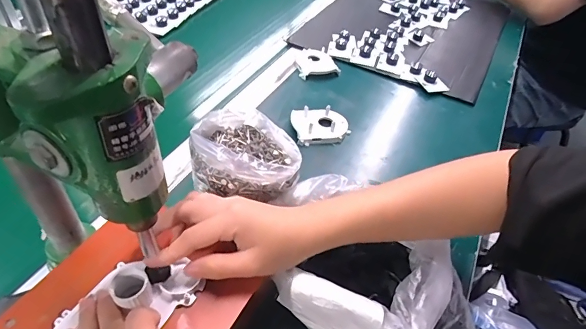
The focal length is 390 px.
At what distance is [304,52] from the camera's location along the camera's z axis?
0.69 metres

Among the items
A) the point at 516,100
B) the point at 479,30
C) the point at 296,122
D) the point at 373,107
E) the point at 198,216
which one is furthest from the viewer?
the point at 516,100

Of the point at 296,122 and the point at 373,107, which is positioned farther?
the point at 373,107

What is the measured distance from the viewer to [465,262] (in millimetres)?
442

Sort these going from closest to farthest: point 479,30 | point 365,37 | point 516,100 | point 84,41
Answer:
point 84,41 → point 365,37 → point 479,30 → point 516,100

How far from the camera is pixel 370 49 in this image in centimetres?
70.0

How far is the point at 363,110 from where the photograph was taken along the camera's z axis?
61.0 centimetres

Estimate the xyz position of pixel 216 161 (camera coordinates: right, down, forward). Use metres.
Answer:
(-0.073, -0.003, 0.373)

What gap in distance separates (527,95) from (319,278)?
935mm

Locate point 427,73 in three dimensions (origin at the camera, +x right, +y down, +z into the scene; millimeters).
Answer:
(227, -154, 664)

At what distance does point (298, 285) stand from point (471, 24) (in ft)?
2.50

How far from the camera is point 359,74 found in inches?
26.63

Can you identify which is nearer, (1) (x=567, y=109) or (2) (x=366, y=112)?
(2) (x=366, y=112)

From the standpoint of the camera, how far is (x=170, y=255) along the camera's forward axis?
301mm

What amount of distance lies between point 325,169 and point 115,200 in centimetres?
33.7

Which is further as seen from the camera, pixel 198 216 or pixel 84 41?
pixel 198 216

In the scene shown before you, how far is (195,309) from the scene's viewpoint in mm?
304

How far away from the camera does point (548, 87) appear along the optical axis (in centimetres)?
99.4

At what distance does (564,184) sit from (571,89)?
34.89 inches

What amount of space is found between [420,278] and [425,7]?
714mm

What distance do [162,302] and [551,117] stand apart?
110.4cm

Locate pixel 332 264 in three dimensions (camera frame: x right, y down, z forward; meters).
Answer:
(0.037, 0.094, 0.370)

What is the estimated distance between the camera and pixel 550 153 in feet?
1.10
